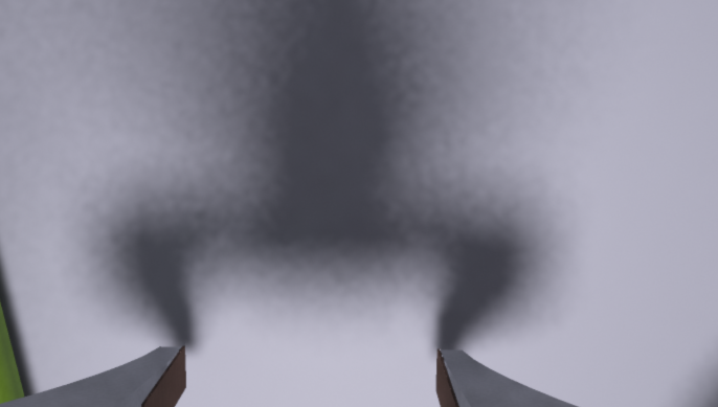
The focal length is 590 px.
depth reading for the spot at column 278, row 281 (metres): 0.149
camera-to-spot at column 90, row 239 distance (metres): 0.147
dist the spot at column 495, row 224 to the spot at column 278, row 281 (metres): 0.056
